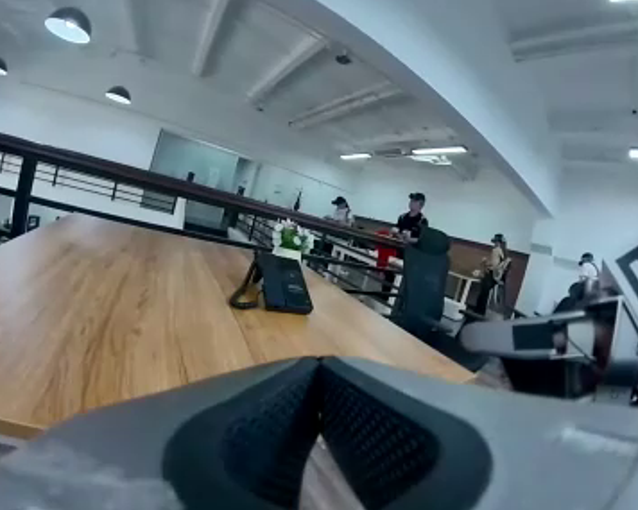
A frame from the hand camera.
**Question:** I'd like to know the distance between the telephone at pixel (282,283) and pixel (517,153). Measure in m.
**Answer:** Approx. 3.71 m.

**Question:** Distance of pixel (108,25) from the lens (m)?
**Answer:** Approx. 3.29 m.

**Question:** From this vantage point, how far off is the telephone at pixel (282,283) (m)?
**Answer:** Approx. 0.73 m.

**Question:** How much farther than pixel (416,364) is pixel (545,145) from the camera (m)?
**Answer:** Approx. 2.93 m.

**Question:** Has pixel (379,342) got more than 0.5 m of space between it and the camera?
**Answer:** Yes.

